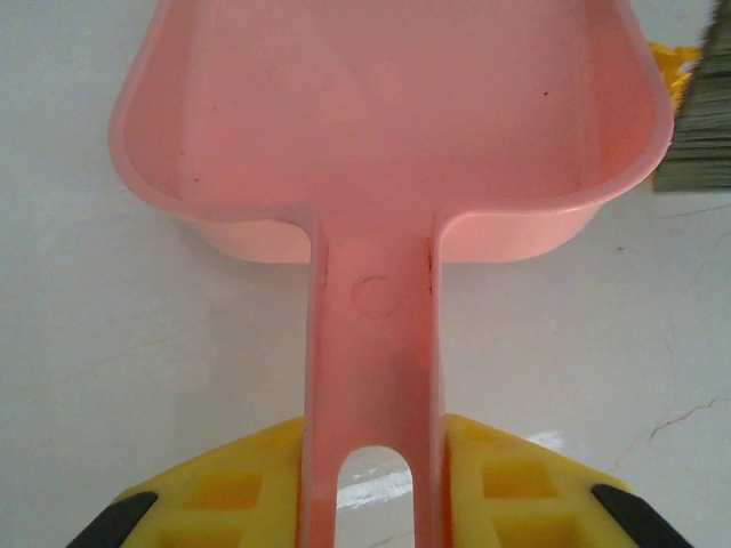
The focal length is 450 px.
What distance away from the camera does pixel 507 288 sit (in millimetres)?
180

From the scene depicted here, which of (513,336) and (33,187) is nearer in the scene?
(33,187)

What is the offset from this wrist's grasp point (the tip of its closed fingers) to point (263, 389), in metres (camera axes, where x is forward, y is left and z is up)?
(0.060, 0.037, -0.005)

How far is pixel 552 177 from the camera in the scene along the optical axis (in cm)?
13.5

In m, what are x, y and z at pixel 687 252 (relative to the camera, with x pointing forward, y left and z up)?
(0.203, -0.146, 0.009)

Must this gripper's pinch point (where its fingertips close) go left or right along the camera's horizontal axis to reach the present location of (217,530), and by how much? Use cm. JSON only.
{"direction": "left", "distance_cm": 2.2}

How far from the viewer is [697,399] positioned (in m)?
0.196

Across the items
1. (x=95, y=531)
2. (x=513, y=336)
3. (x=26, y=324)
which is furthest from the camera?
(x=513, y=336)

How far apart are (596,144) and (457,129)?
41 millimetres

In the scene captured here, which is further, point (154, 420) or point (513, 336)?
point (513, 336)

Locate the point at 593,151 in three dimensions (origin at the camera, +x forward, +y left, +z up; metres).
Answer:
(0.131, -0.067, 0.036)

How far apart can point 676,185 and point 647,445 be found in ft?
0.383

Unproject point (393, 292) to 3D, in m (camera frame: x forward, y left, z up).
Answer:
(0.084, -0.005, -0.004)

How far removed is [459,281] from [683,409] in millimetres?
118

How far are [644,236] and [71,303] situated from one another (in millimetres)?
227

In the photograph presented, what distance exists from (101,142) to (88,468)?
0.348 ft

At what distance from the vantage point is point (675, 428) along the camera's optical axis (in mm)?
192

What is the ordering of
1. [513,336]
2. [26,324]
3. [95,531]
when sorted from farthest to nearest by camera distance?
[513,336] > [26,324] > [95,531]

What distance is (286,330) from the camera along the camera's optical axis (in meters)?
0.158

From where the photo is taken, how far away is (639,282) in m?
0.195

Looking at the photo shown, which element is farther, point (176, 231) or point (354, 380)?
point (176, 231)

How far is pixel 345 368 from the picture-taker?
7.8cm

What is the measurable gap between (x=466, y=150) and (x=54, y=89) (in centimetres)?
13.8

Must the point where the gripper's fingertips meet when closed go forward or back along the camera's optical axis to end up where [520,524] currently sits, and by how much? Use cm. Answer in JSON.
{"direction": "back", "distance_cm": 3.3}

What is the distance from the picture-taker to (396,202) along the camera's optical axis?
0.138 metres

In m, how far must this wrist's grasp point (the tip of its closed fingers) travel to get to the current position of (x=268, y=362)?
0.071

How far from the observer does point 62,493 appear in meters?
0.137
